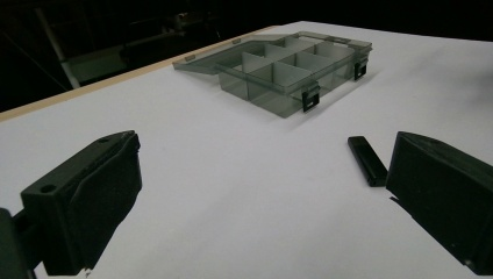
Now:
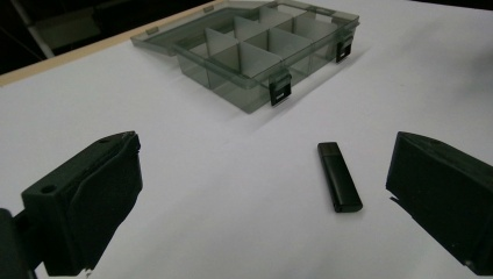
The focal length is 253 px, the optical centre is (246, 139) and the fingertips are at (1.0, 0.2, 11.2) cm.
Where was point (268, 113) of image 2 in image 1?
[300, 118]
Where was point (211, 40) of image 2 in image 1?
[246, 61]
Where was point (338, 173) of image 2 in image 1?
[368, 156]
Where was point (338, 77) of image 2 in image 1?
[358, 91]
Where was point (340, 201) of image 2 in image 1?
[373, 176]
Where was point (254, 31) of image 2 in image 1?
[284, 54]
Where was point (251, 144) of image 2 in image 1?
[290, 140]
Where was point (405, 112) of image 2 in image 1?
[419, 117]
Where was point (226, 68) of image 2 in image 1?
[265, 80]
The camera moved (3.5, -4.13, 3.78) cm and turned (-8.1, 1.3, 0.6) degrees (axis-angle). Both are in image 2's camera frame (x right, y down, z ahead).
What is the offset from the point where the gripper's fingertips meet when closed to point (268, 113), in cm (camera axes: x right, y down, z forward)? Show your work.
Match in image 1: (300, 118)
Lens distortion: small
Corrected for the turn = (300, 118) rotated by (8.1, -1.3, -0.6) degrees = (295, 81)
Parallax in y = 81 - 113 = -32 px
Pixels from centre = 81 - 139 = -58 px
Depth = (focal length * move down - pixels from centre * move ahead) / parallax = (253 * (-4.13) - (-58) * 3.78) / (-32) = (-1044.89 - (-219.24)) / (-32) = -825.65 / (-32) = 25.8 cm
Right of the camera = (x - centre x) * depth / focal length = (268 - 246) * 25.8 / 253 = 2.2 cm
Down from the camera = (y - centre y) * depth / focal length = (113 - 139) * 25.8 / 253 = -2.7 cm
From the fingertips = (right, down, depth) - fingertips = (2.2, -2.7, 25.8) - (1.0, 0.2, 11.2) = (1.2, -2.9, 14.6) cm
Is that point where the fingertips would close? no
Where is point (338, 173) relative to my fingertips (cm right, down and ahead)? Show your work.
Match in image 1: (368, 156)
Lens distortion: small
Corrected for the turn = (368, 156) rotated by (8.1, -1.3, -0.6) degrees = (361, 119)
Parallax in y = 119 - 173 = -54 px
Pixels from centre = 119 - 139 = -20 px
Depth = (focal length * move down - pixels from centre * move ahead) / parallax = (253 * (-4.13) - (-20) * 3.78) / (-54) = (-1044.89 - (-75.6)) / (-54) = -969.29 / (-54) = 17.9 cm
Right of the camera = (x - centre x) * depth / focal length = (338 - 246) * 17.9 / 253 = 6.5 cm
Down from the camera = (y - centre y) * depth / focal length = (173 - 139) * 17.9 / 253 = 2.4 cm
From the fingertips = (right, down, depth) - fingertips = (6.5, 2.4, 17.9) - (1.0, 0.2, 11.2) = (5.5, 2.2, 6.7) cm
Is that point where the fingertips would close? no
